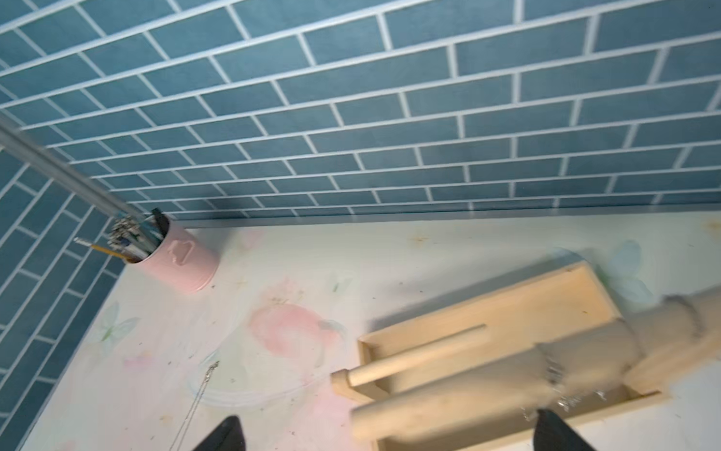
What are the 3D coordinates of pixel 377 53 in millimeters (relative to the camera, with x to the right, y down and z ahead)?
(21, -175, 364)

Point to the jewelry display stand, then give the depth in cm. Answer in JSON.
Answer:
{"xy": [470, 391], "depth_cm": 17.1}

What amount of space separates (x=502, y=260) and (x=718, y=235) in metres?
0.257

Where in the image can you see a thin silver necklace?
[551, 371]

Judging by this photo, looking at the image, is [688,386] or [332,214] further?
[332,214]

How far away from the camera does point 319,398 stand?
0.449 m

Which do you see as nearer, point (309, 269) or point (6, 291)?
point (309, 269)

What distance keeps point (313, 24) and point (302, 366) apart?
1.361 ft

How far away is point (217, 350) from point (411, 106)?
47.0cm

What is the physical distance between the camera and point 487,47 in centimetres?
33.0

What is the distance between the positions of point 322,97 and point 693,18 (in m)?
0.368

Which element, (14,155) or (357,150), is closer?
(357,150)

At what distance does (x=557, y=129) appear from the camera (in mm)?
384

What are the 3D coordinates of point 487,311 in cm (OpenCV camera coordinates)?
(16.9, 10.6, 41.7)

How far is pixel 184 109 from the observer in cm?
50.1

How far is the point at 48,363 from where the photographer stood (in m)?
0.670

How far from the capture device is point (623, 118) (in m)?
0.351

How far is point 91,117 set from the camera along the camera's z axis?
0.569 meters

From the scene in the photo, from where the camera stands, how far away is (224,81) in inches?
17.49

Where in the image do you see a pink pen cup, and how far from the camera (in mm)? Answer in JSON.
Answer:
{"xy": [183, 261], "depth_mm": 585}
